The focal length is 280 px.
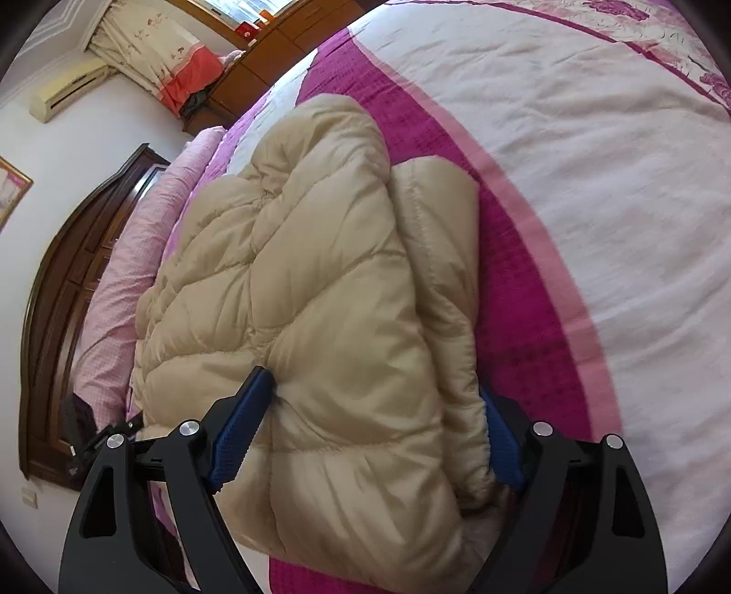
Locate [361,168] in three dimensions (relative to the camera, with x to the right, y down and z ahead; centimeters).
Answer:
(-0.1, -5.6, 11.1)

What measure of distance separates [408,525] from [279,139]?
0.211 m

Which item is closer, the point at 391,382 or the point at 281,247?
the point at 391,382

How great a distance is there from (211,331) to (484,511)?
0.153 meters

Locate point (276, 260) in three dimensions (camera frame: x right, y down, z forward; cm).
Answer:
(-3.8, -1.7, 12.0)

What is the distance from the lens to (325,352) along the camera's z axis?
0.319ft

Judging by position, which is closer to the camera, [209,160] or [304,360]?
[304,360]

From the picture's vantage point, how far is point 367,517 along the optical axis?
72 millimetres

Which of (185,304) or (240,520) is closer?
(240,520)

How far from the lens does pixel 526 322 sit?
10.1 centimetres

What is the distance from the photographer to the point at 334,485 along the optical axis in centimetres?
8.4

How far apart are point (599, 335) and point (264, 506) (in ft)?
0.519

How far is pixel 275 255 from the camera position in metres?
0.121

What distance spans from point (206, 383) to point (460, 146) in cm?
20.7

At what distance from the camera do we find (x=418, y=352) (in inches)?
3.41

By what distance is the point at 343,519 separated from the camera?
7.5 cm

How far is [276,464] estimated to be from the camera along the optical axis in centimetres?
10.3
